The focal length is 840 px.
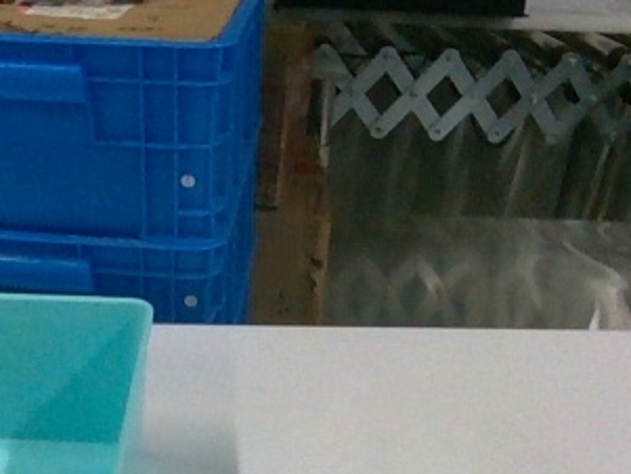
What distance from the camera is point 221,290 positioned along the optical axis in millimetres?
725

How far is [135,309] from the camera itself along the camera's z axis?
18.59 inches

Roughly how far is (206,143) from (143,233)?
0.092m

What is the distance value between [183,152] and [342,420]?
0.811ft

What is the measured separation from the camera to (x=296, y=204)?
1.138 m

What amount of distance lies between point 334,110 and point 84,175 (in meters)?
0.926

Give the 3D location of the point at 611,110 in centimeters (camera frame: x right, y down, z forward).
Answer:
(52.9, -22.3, 164.7)

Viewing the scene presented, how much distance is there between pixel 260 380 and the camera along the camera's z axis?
59.7 cm

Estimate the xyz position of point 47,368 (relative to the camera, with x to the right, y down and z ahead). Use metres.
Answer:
(-0.157, 0.076, 0.477)

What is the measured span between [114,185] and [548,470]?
386 millimetres

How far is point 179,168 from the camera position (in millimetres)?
670

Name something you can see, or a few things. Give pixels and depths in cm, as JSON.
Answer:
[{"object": "folding metal lattice", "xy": [476, 95], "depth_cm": 159.6}]

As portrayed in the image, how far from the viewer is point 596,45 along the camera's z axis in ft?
5.492

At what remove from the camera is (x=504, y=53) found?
1.585 meters

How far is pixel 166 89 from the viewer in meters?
0.644
